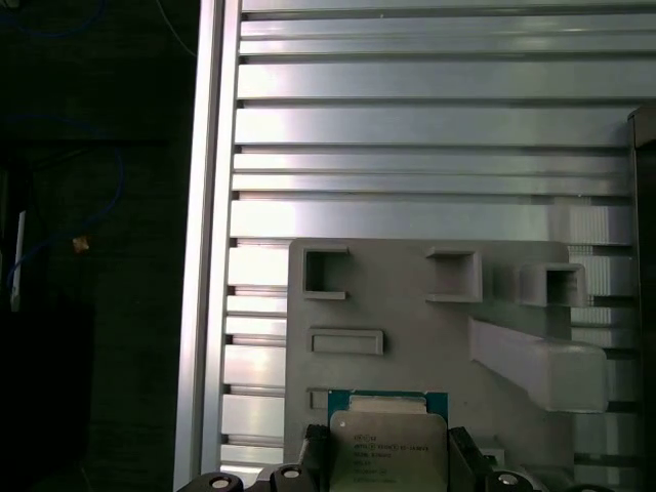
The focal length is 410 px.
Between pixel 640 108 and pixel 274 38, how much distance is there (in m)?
0.291

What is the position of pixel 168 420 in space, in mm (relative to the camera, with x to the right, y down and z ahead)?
(-454, 481, 1140)

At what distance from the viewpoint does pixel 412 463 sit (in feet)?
0.402

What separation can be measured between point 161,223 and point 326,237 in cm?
99.0

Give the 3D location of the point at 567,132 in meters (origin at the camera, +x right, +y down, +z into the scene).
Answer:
(0.189, -0.094, 0.319)

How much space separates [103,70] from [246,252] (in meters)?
1.242

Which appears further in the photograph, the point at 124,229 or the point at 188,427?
the point at 124,229

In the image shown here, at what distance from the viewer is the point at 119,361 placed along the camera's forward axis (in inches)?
45.75

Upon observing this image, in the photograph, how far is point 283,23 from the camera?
345mm

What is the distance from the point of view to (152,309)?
1.168 metres

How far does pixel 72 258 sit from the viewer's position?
46.98 inches

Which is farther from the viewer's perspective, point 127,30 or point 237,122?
point 127,30

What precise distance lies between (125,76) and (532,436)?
4.559 feet

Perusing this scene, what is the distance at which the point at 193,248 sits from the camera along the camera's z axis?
33.5 cm

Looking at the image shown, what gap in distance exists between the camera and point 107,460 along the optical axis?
114.5 centimetres

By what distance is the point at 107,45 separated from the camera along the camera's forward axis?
4.101 ft
